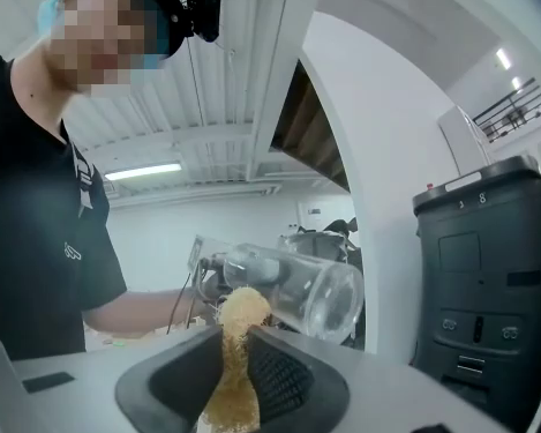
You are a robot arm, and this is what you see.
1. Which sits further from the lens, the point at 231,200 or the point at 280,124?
The point at 231,200
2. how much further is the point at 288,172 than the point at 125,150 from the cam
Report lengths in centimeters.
Approximately 137 centimeters
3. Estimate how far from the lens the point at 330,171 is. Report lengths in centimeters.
Approximately 248 centimeters
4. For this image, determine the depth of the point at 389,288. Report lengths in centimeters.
Approximately 72 centimeters
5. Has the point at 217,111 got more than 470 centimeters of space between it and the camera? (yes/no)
No
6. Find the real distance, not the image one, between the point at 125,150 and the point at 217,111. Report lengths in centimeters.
Approximately 134 centimeters
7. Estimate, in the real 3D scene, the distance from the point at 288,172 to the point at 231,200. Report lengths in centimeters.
Approximately 129 centimeters
